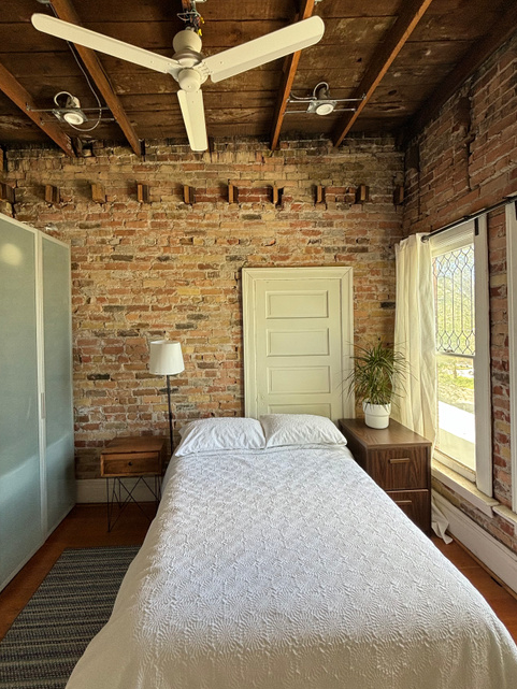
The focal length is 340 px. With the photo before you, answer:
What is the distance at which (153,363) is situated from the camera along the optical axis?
2.72 m

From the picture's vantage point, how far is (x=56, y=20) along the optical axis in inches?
44.5

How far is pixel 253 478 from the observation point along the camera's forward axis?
2.24m

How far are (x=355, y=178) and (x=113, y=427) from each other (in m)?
3.22

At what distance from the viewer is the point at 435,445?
2956mm

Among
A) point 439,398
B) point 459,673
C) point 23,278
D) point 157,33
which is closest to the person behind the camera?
point 459,673

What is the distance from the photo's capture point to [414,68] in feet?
7.70

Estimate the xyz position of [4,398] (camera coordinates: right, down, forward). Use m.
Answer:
(-1.64, 0.34, 2.15)

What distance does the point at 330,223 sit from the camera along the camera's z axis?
10.5 ft

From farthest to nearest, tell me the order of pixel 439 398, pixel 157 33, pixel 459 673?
pixel 439 398 > pixel 157 33 > pixel 459 673

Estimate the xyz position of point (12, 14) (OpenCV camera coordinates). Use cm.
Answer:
(-133, -179, 168)

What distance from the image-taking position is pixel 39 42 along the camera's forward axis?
1.87 m

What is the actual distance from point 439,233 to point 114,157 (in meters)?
2.87

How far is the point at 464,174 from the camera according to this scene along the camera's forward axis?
2.46 meters

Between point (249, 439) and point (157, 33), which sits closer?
point (157, 33)

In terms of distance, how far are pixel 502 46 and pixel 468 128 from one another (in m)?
0.45

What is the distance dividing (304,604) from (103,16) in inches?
115

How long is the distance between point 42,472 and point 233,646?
6.97 feet

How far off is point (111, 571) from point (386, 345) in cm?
285

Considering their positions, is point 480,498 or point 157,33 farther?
point 480,498

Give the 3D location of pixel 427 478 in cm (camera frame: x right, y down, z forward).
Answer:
(124, 98, 269)

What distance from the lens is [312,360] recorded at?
128 inches
